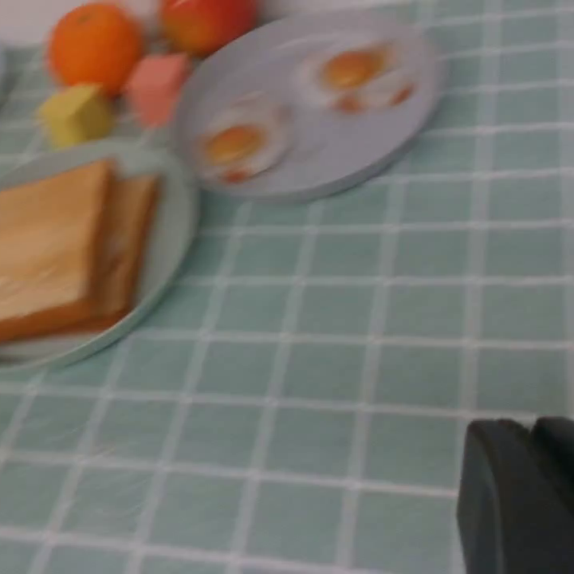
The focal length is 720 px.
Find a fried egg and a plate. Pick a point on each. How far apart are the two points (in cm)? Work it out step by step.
Fried egg: at (244, 140), depth ≈ 48.9 cm
Plate: at (343, 146), depth ≈ 47.2 cm
Gap in the image plane ≈ 6.5 cm
Depth gap = 48.9 - 47.2 = 1.7 cm
Straight-line distance = √(gap in the image plane² + depth gap²) = √(6.5² + 1.7²) = 6.7 cm
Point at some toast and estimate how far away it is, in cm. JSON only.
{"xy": [10, 289], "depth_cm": 41.1}
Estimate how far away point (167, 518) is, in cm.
34.6
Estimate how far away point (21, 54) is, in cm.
66.4
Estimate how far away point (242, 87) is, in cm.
53.4
